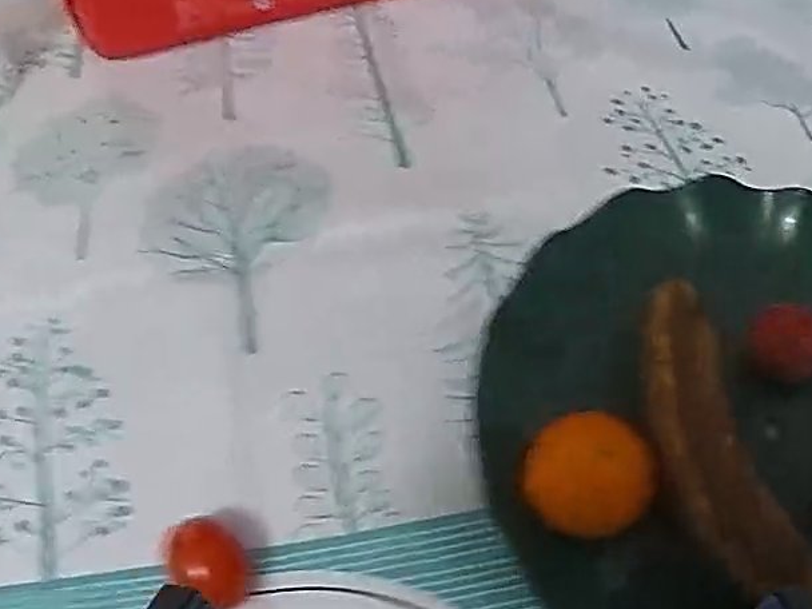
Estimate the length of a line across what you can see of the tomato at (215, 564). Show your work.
True span ≈ 3.3 cm
Opposite edges: (169, 534), (248, 585)
Span in the image = √((248 − 169)² + (585 − 534)²) = 94 px
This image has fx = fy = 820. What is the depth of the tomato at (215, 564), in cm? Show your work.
Depth = focal length × true span / span in the image = 820 × 3.3 / 94 = 28.8 cm
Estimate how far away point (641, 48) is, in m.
0.450
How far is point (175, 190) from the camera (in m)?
0.392
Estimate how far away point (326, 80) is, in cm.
43.2
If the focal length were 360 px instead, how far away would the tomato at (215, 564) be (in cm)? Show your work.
Depth = focal length × true span / span in the image = 360 × 3.3 / 94 = 12.6 cm
